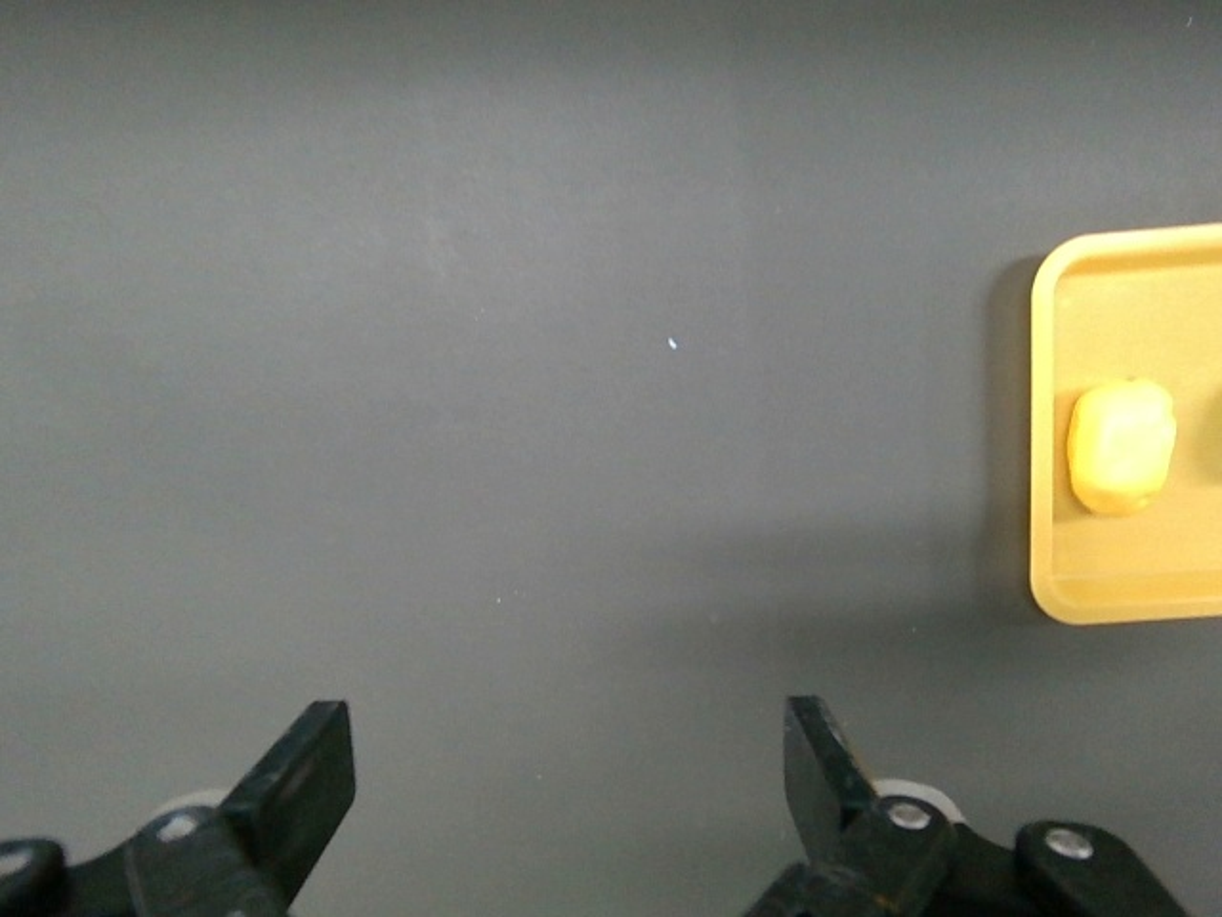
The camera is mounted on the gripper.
> How far does the potato lie from the point of view of this shot? (in meters)
0.48m
> Determine the length of the potato. (in meters)
0.09m
